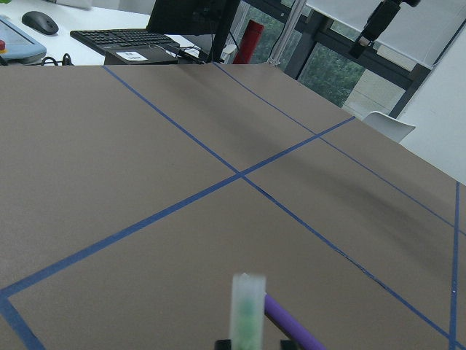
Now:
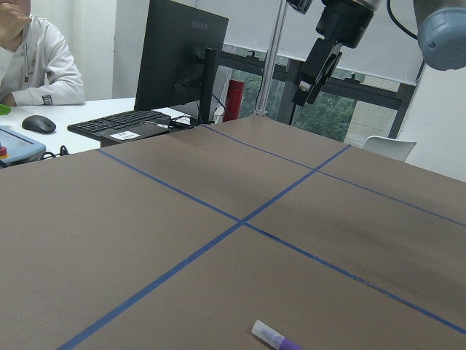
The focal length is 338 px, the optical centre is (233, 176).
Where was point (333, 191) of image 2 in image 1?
[330, 161]
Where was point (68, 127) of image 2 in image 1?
[71, 33]
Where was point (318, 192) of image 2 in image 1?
[316, 159]
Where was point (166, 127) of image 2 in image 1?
[174, 55]
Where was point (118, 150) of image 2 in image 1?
[123, 71]
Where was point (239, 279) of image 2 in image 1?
[231, 230]
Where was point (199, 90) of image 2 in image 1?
[216, 24]
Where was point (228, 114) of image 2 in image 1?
[240, 56]
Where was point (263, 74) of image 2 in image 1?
[286, 21]
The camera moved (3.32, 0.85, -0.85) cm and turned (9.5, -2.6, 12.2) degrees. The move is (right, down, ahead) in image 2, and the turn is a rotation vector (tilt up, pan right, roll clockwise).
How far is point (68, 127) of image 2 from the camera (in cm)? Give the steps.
In image 1: (71, 33)
Lens distortion: small
Without the rotation = (71, 33) rotated by (-9.5, 2.6, -12.2) degrees = (77, 130)
Disparity in x = 77 - 68 = 9 px, too small to triangulate
Depth by eye ~ 111.6 cm
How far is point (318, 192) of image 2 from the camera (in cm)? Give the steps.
In image 1: (316, 159)
Lens distortion: small
Without the rotation = (316, 159) rotated by (-9.5, 2.6, -12.2) degrees = (333, 196)
Disparity in x = 333 - 318 = 15 px
Pixels from centre = 333 - 233 = 100 px
Depth = (focal length * move right - pixels from centre * move ahead) / disparity = (338 * 3.32 - 100 * (-0.85)) / 15 = (1122.16 - (-85)) / 15 = 1207.16 / 15 = 80.5 cm
